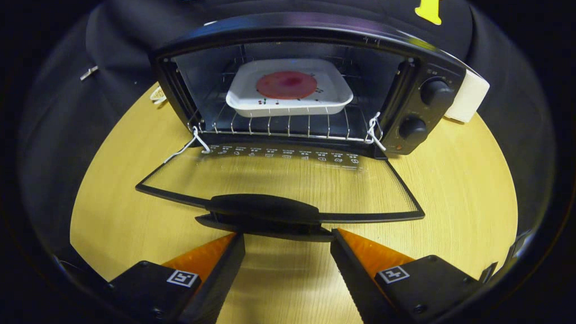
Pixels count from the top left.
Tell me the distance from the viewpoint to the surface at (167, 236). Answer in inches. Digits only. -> 7.4
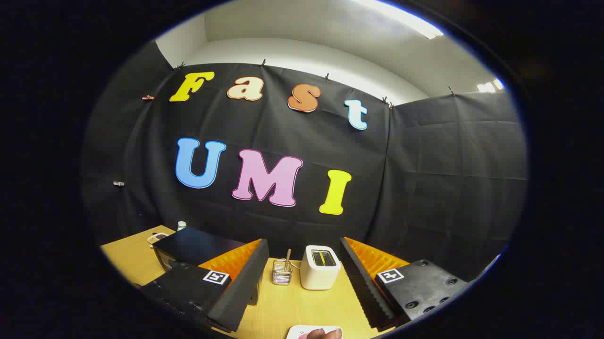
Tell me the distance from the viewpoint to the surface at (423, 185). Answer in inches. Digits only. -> 30.8
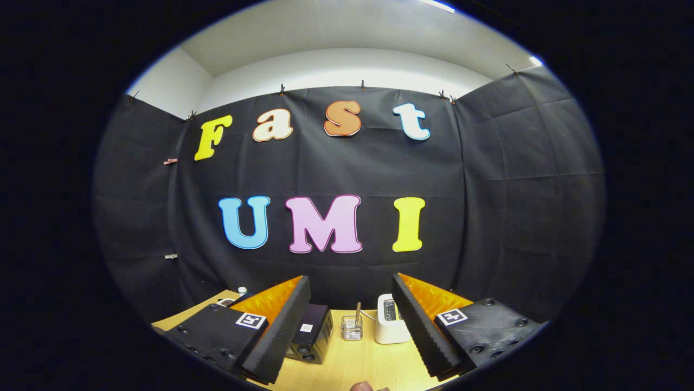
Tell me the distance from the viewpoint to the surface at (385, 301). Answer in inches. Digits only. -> 21.9
